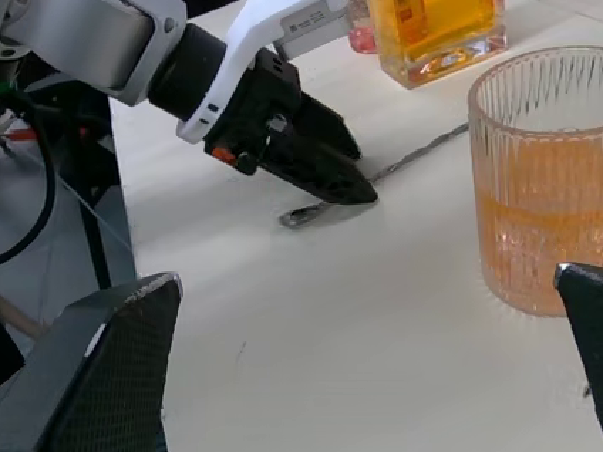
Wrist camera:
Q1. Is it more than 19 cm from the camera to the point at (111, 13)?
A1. yes

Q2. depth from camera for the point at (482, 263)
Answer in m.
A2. 0.26 m

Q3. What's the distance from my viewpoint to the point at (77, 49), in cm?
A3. 27 cm

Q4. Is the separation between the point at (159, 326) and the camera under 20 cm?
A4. yes

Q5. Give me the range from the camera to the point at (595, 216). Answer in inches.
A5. 8 in

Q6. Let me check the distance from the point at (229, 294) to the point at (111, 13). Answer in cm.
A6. 15 cm

